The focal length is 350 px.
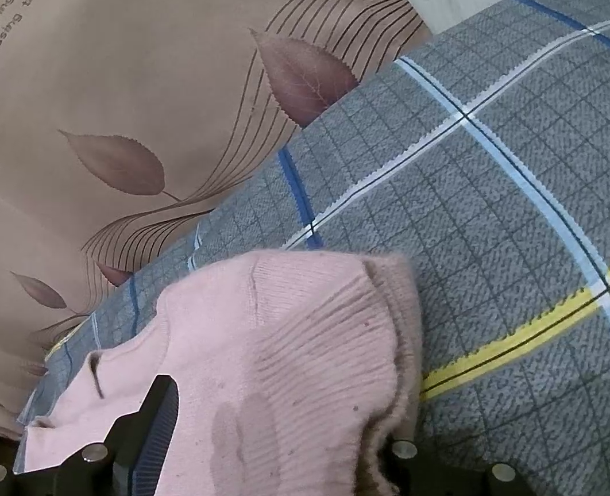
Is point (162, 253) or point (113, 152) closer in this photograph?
point (113, 152)

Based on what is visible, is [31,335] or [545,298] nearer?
[545,298]

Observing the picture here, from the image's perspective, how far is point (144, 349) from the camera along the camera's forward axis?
0.252 metres

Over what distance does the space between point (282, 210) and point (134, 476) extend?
0.180 metres

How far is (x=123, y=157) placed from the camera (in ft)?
0.797

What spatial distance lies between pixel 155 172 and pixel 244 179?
0.236 feet

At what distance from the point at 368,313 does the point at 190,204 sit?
0.741 feet

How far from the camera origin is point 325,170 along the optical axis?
21.0cm

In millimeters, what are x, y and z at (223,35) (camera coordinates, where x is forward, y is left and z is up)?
(198, 47, 141)

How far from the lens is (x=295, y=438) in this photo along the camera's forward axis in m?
0.097

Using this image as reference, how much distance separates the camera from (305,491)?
81 millimetres

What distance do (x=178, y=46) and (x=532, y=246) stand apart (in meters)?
0.225

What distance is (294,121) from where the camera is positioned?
0.834 feet

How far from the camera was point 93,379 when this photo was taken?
0.959ft

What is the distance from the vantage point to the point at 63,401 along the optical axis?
0.327 m

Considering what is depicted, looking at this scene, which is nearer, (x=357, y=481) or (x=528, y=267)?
(x=357, y=481)

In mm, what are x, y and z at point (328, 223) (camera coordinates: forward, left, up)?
(190, -13, 13)
